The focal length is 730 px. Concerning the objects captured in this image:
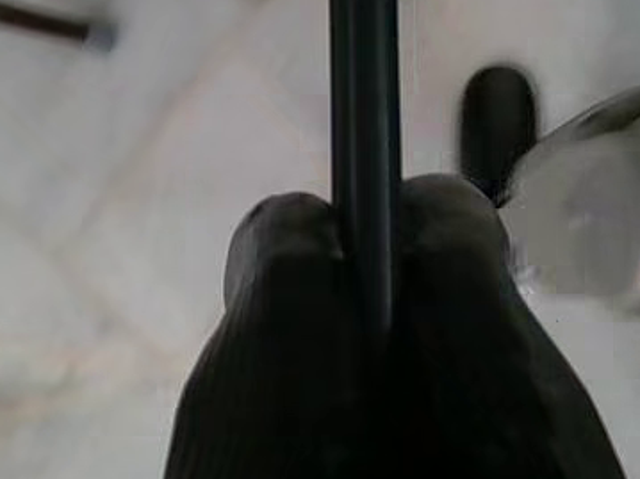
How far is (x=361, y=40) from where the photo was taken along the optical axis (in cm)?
7.3

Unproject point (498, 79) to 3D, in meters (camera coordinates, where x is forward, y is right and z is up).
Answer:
(0.608, 0.152, 0.136)

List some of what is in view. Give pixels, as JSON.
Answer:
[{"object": "thin black hanger", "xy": [362, 22]}]

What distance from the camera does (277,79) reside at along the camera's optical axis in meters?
0.62

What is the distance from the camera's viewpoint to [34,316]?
2.263 ft

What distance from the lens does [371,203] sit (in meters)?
0.07

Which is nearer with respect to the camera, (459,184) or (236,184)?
(459,184)

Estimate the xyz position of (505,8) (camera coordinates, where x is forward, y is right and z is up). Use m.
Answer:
(0.598, 0.156, 0.194)

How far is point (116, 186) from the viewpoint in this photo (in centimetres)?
65.4

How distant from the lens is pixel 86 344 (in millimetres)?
693

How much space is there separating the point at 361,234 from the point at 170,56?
23.23 inches

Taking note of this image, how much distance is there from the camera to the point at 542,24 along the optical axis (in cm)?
59.9

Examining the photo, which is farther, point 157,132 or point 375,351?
point 157,132

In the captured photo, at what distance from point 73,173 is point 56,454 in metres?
0.28

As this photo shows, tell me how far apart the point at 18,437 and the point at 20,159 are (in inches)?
10.82

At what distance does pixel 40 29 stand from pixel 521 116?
0.41m

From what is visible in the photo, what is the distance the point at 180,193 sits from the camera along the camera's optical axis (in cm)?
65.2

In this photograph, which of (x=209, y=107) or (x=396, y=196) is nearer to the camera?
(x=396, y=196)
